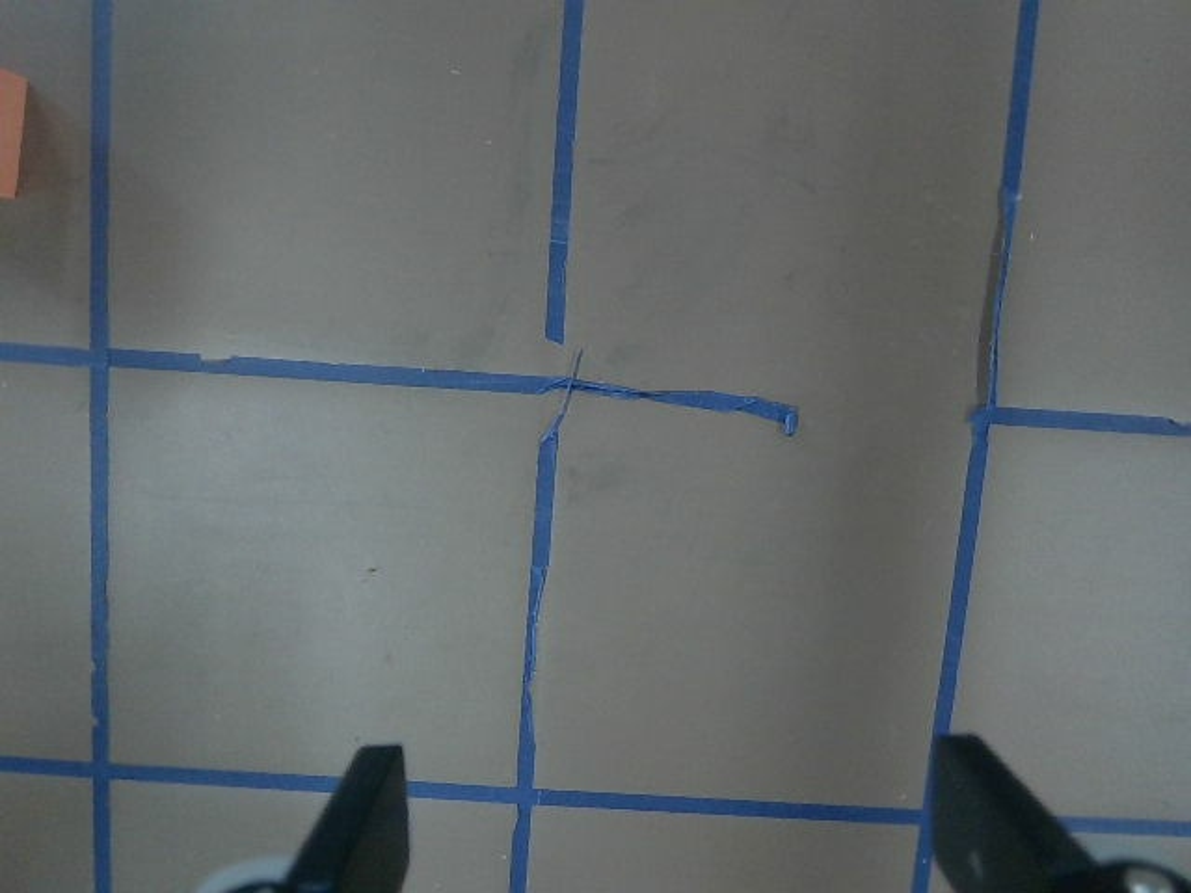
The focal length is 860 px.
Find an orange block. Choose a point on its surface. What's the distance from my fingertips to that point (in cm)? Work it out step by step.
Where the fingertips would meet: pixel (663, 760), depth ≈ 16.0 cm
Orange block: pixel (13, 84), depth ≈ 43.6 cm
Ahead = object depth − fingertip depth = 43.6 − 16.0 = 27.6 cm
Right of the fingertips ≈ -30.9 cm
Down from the fingertips ≈ -24.4 cm
Straight-line distance = √(ahead² + right² + down²) = √(27.6² + (-30.9)² + (-24.4)²) = 48.1 cm
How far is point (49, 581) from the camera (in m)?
0.480
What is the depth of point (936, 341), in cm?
46.6
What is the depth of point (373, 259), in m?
0.457
